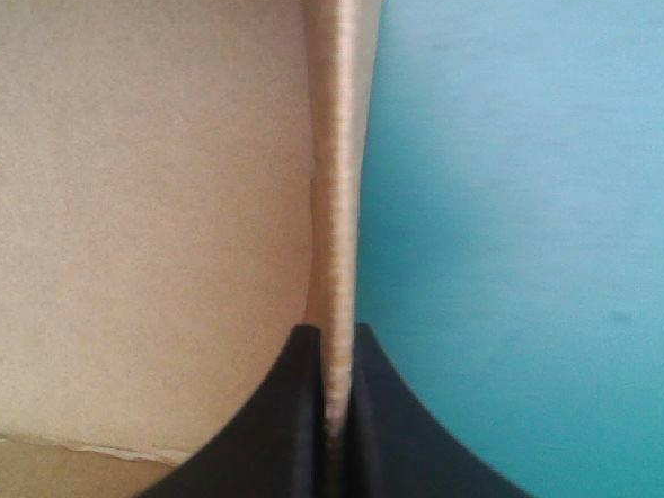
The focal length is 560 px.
Query: Length of the straight line joining the surface at <82, 18> and the surface at <212, 420>? Roughly is fine.
Result: 15 cm.
Query: Judging from the image, how far is the surface at <580, 125> from the surface at <398, 224>? Roughly is fine.
Result: 7 cm.
Query: Which has the larger distance to the camera, the surface at <212, 420> or the surface at <82, 18>?
Result: The surface at <212, 420>.
